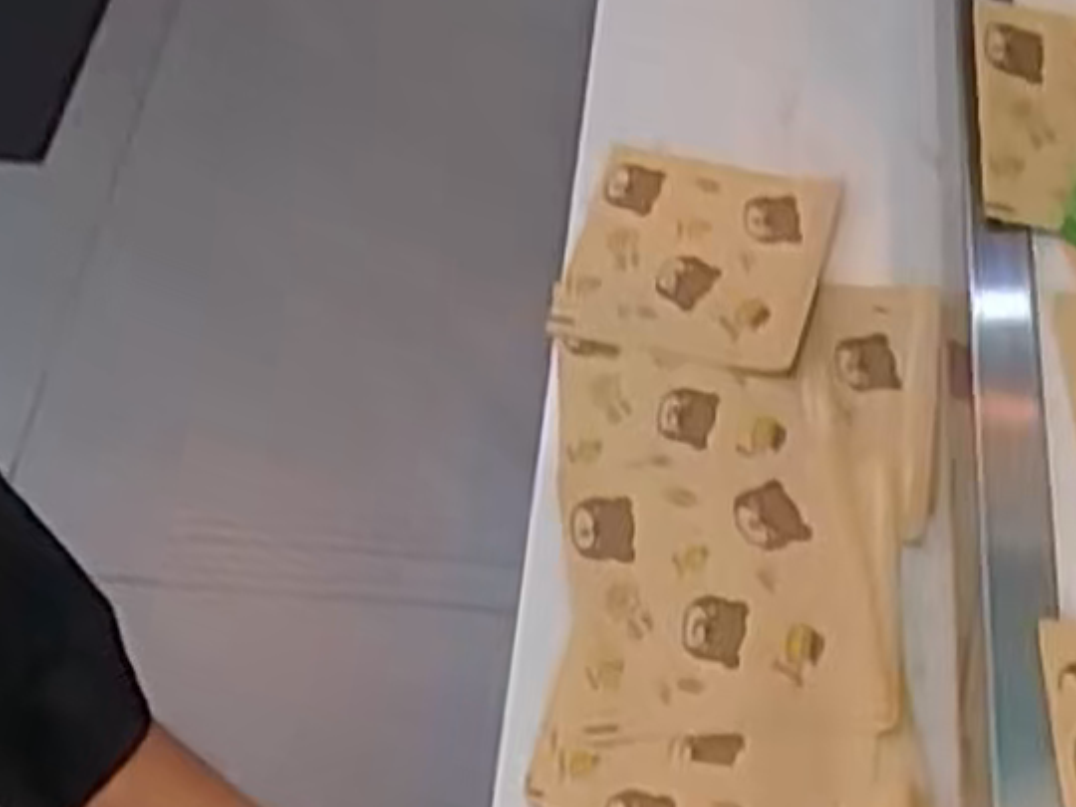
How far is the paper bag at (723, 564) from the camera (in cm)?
75.4
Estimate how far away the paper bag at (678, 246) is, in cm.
83.7
